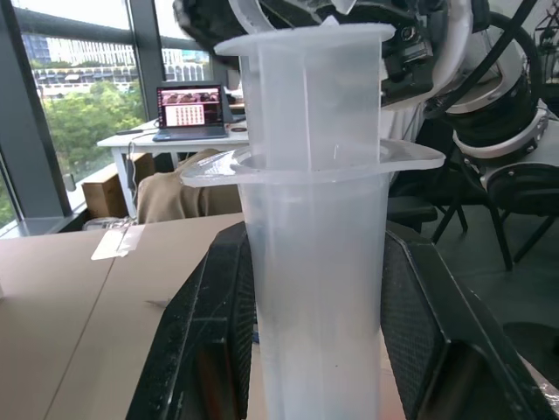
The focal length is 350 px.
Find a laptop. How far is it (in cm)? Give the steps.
Pixel: (190, 108)
Edges: (158, 113), (222, 110)
Size in pixels = sqrt((222 - 158)**2 + (113 - 110)**2) = 64 px
Actual size ~ 25.2 cm
Distance from the camera = focal length * actual size / size in pixels = 350 * 25.2 / 64 = 137.8 cm
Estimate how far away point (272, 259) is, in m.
0.082
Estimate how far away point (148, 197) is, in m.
0.737
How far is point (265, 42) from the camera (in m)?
0.068
